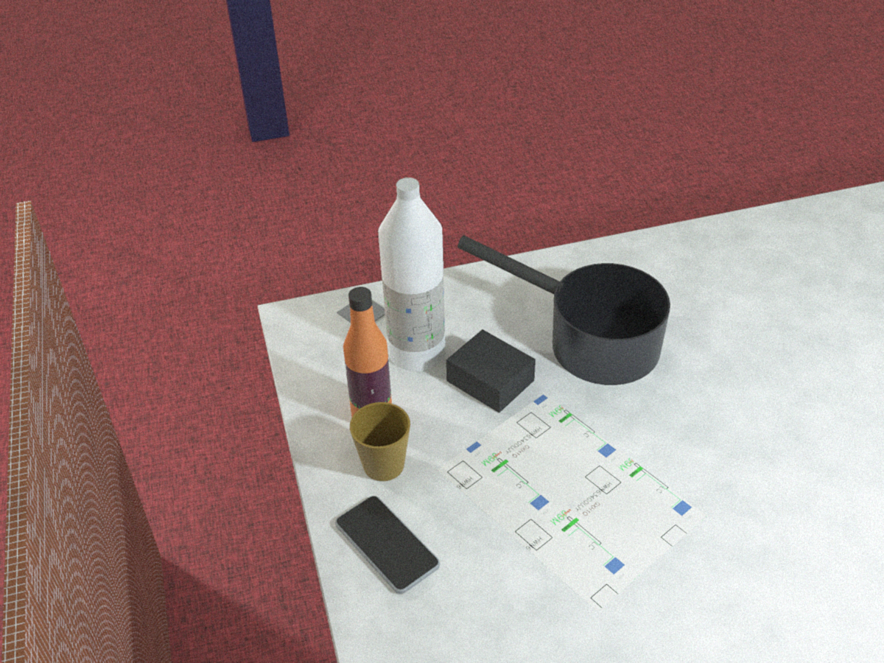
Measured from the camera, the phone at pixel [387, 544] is 4.4 ft away.
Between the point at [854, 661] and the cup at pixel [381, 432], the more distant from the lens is the cup at pixel [381, 432].
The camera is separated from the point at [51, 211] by 9.5 ft.
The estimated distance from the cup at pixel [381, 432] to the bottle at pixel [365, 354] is 0.4 ft.
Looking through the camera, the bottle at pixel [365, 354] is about 4.5 ft away.
